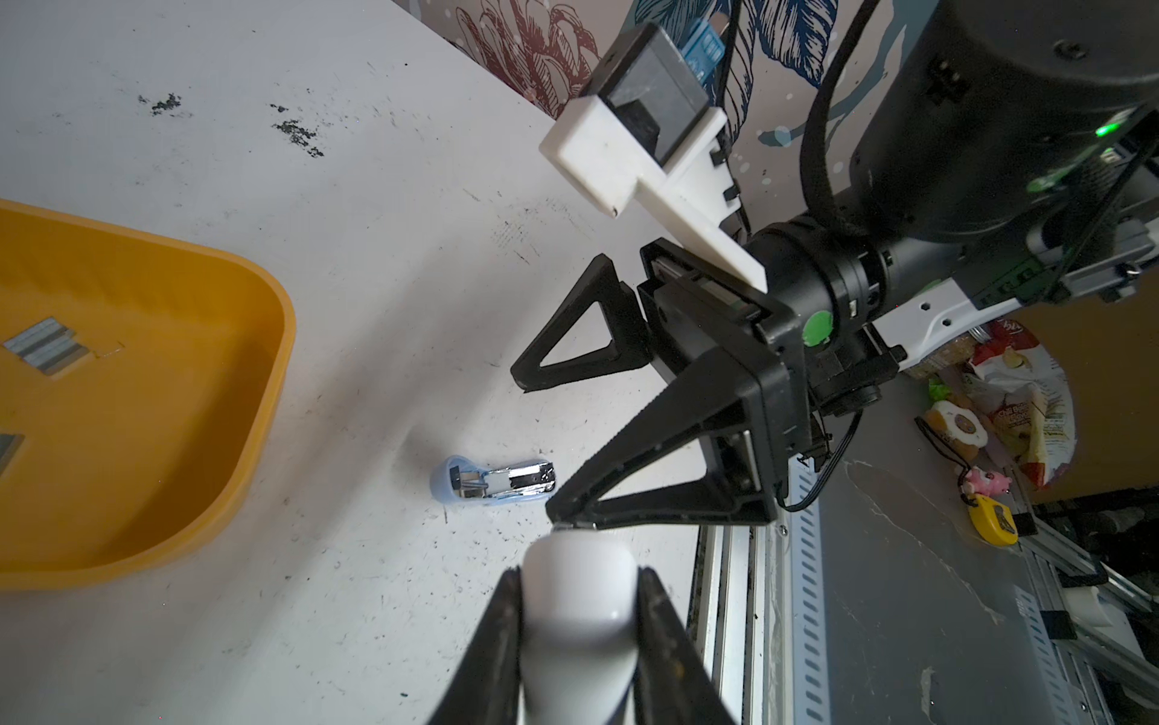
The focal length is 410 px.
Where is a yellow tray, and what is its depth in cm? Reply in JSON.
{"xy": [142, 379], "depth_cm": 24.7}
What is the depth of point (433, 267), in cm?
37.6
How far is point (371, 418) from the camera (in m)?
0.29
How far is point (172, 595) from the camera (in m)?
0.21
